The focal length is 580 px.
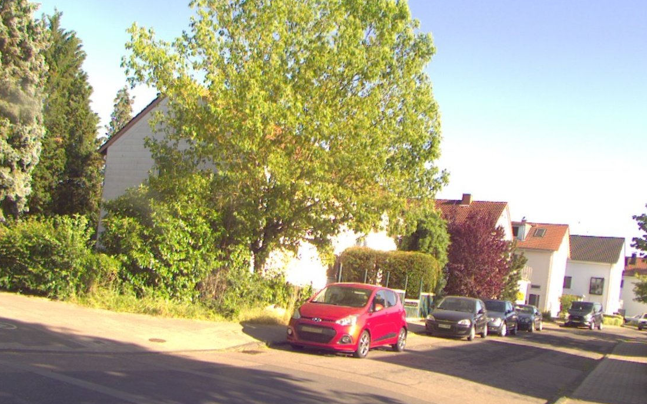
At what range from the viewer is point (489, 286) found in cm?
3361

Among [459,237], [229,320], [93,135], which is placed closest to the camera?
[229,320]

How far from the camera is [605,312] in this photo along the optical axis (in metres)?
67.9

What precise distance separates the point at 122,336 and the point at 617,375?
11.9 m

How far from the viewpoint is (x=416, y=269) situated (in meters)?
26.2

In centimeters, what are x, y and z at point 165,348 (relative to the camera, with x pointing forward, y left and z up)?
(994, 282, -250)

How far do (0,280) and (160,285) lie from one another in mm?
3875

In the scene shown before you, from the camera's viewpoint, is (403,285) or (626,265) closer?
(403,285)

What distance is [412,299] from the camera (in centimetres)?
2604

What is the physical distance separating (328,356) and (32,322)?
576 cm

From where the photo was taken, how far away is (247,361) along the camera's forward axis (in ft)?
31.6

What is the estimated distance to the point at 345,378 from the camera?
29.5ft

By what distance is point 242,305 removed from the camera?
14649 millimetres

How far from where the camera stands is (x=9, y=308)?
11.2 metres

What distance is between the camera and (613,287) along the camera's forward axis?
68.5 metres

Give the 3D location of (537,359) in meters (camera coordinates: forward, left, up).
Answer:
(16.83, -6.13, -4.40)

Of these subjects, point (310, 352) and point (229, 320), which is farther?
point (229, 320)

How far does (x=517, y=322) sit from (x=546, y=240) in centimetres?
3459

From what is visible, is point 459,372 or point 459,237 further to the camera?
point 459,237

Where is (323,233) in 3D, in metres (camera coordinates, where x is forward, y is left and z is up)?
(16.25, 0.02, -0.86)

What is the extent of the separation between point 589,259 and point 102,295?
67.0m

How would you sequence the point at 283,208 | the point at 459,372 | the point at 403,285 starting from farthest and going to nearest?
1. the point at 403,285
2. the point at 283,208
3. the point at 459,372

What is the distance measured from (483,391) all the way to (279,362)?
356cm
